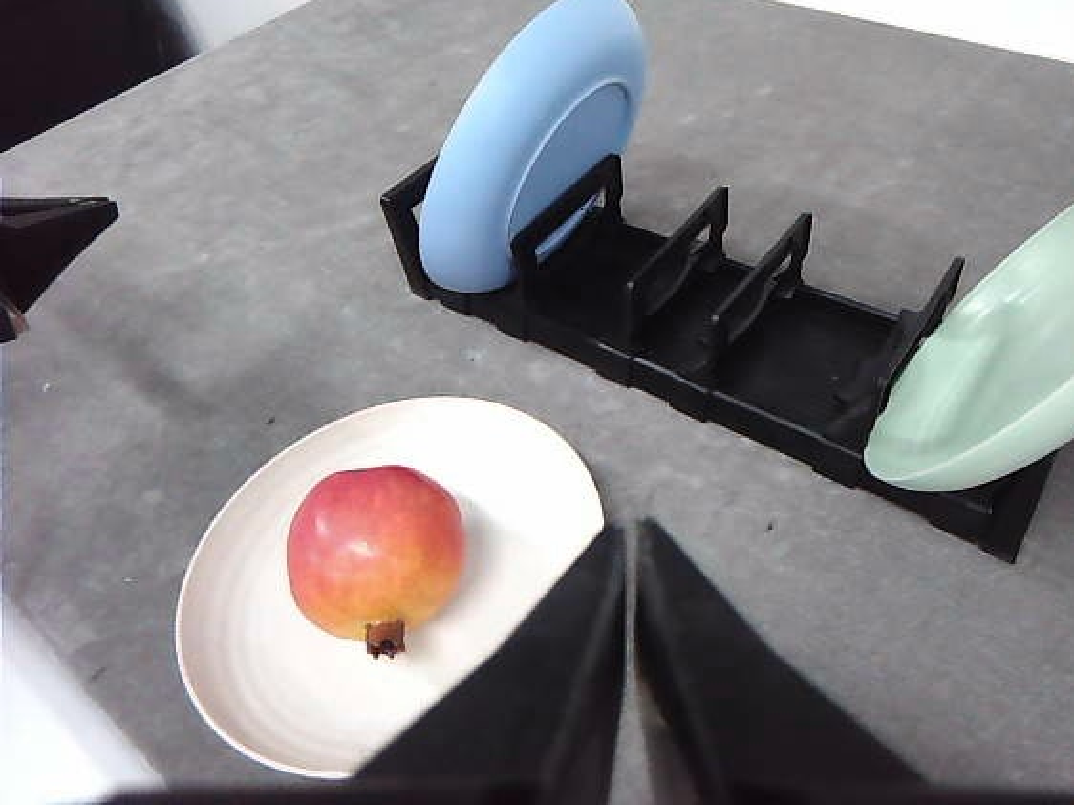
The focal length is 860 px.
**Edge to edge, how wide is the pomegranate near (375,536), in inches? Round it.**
Around 3 in.

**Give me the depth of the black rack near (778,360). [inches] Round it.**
Around 20 in.

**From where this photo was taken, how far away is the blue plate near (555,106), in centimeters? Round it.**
Around 45 cm.

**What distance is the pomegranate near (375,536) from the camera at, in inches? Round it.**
Around 15 in.

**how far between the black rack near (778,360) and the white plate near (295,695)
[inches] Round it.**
Around 12 in.

